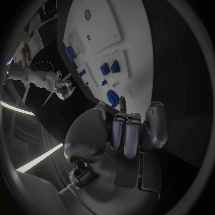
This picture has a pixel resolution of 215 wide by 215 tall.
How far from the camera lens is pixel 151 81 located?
0.335 feet

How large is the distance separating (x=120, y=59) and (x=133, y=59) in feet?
0.088

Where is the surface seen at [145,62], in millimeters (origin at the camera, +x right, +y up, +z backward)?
(67, 66, -87)

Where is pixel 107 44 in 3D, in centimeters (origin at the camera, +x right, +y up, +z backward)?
(-0.3, 11.0, -10.6)

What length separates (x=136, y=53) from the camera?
0.287ft

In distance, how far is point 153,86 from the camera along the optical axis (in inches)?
4.39

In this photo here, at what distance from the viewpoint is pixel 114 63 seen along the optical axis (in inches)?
4.72

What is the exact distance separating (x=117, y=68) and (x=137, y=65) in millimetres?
44

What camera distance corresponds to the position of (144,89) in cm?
12.7

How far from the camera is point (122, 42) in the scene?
89mm

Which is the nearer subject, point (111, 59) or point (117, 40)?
point (117, 40)

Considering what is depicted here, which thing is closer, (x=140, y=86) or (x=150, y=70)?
(x=150, y=70)

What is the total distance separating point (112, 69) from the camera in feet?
0.400

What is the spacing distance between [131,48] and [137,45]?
14 millimetres

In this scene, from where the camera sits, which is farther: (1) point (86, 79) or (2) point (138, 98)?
(1) point (86, 79)

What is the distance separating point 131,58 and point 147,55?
0.106ft

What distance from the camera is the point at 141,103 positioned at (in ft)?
0.531
